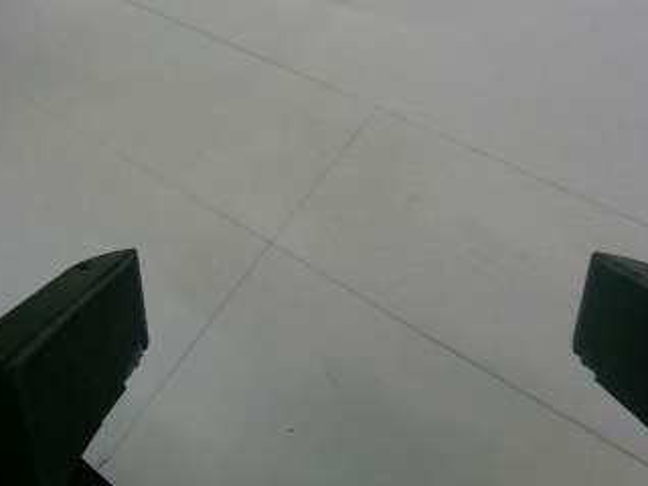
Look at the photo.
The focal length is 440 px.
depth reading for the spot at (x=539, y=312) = 17.7 centimeters
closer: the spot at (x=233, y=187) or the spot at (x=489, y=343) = the spot at (x=489, y=343)
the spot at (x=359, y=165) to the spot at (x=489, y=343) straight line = 9.9 centimeters
